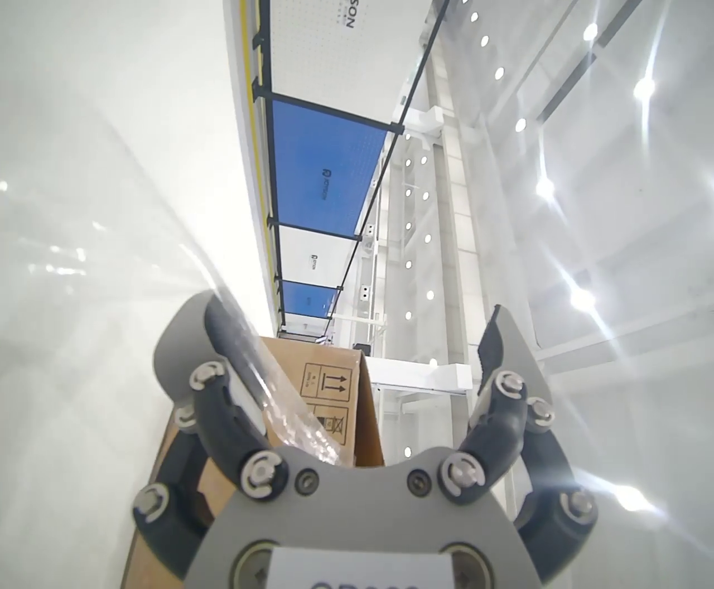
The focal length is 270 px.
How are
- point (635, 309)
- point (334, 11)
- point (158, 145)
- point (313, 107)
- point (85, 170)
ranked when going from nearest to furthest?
1. point (85, 170)
2. point (158, 145)
3. point (334, 11)
4. point (313, 107)
5. point (635, 309)

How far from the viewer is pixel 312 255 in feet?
12.225

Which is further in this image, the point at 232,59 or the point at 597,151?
the point at 597,151

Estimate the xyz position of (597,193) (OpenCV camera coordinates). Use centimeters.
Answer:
(364.6, -157.3, 397.7)

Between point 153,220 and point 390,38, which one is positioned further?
point 390,38

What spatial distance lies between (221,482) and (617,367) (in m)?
5.132

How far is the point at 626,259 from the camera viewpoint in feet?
11.862

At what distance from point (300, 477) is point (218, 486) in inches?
8.26

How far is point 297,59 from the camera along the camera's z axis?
176.3cm

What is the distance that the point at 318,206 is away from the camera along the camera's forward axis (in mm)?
2952

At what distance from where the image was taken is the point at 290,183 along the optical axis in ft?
8.915

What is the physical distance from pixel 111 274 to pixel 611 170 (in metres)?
5.610

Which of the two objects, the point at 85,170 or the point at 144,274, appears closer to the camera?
the point at 85,170

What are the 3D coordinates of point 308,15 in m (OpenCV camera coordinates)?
(-0.348, -1.715, 1.534)

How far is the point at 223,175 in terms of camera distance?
9.61 inches

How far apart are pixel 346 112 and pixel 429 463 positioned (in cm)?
248.8

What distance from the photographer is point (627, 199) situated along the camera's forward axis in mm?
3572

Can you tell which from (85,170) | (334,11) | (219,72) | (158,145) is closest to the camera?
(85,170)

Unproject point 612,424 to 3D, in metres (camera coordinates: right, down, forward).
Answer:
(3.496, 1.846, 3.510)

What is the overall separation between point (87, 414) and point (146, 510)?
0.114 m

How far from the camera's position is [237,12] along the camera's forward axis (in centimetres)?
138.4

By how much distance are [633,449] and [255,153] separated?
18.664 feet

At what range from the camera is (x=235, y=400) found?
77 mm
